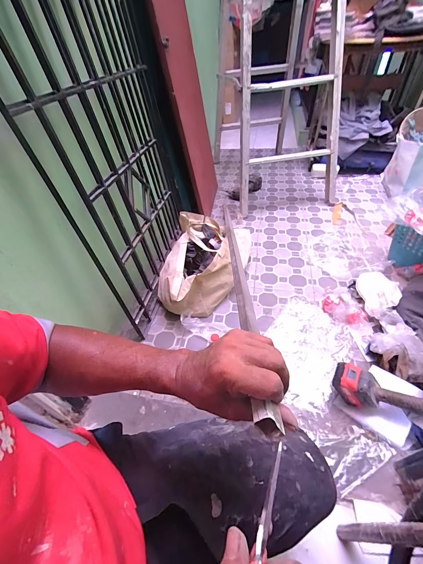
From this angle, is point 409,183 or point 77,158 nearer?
point 77,158

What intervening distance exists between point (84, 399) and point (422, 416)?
2.930 ft

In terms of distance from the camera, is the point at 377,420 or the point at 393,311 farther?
the point at 393,311

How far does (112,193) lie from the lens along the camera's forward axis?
76.0cm

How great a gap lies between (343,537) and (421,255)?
1.016 meters

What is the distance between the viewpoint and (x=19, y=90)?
0.506 meters

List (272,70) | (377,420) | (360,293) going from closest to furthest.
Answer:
(377,420) < (360,293) < (272,70)

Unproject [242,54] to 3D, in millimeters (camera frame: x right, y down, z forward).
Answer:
(139, -1025, 1149)

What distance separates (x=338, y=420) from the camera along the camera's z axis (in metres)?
0.728

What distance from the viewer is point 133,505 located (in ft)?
1.066

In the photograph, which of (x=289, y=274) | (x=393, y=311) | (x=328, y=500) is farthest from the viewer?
(x=289, y=274)

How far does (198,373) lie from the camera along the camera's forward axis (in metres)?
0.279

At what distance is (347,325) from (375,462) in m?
0.446

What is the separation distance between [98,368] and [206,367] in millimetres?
152

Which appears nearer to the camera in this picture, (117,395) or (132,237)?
(117,395)

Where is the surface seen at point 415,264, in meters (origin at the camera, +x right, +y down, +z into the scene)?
(0.858, -0.075, 1.074)

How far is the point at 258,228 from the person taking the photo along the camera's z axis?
144.7 centimetres

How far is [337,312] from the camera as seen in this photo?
973 millimetres

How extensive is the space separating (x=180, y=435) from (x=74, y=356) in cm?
21.3

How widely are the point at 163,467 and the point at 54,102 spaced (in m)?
0.741

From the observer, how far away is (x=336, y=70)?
3.925ft

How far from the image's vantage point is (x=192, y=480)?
360 mm

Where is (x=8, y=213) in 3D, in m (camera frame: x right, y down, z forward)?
(-0.417, -0.140, 0.525)
